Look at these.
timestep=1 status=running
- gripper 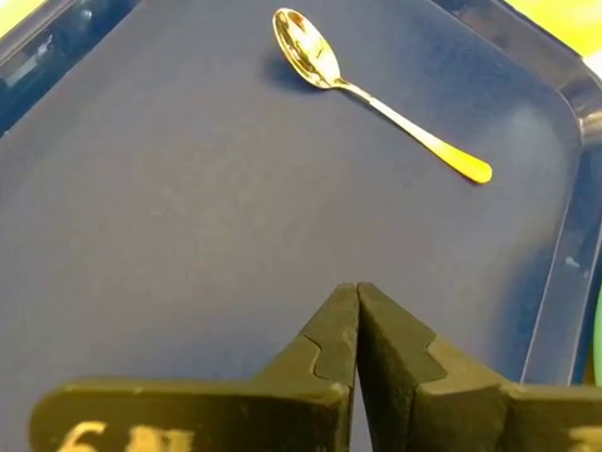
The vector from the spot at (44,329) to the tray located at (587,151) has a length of 36 cm.
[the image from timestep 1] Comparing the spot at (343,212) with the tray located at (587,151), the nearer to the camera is the spot at (343,212).
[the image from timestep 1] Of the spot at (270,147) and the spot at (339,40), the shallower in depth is the spot at (270,147).
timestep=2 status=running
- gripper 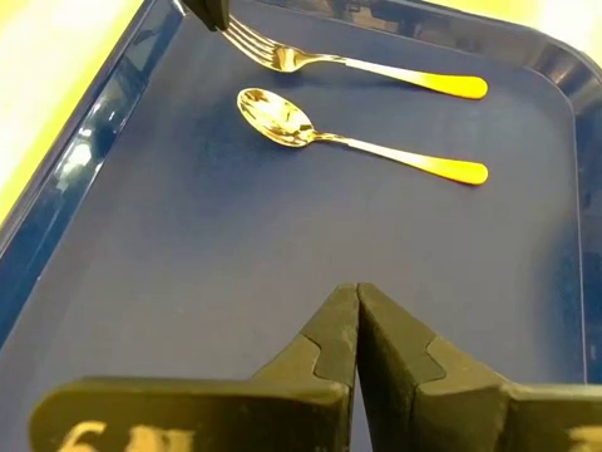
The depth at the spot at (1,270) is 21 cm.
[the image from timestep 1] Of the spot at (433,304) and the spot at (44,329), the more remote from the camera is the spot at (433,304).
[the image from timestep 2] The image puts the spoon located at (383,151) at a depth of 27 cm.
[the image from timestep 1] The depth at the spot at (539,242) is 26 cm.
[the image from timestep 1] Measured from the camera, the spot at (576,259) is 25 cm away.
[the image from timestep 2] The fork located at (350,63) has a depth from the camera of 30 cm.
